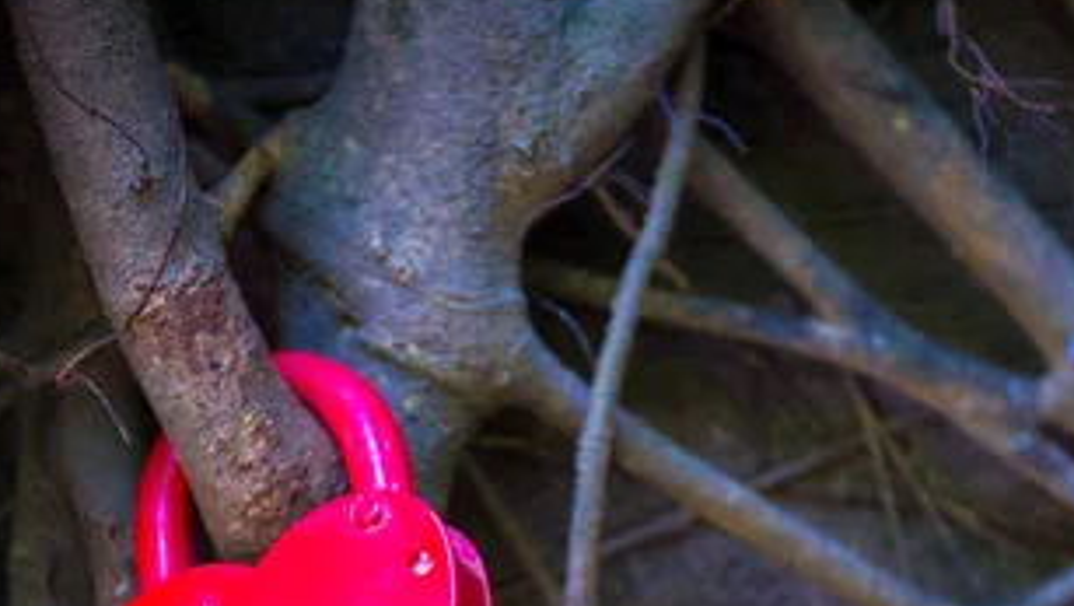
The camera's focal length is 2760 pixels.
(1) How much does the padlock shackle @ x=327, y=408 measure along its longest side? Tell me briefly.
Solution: 3.7 centimeters end to end.
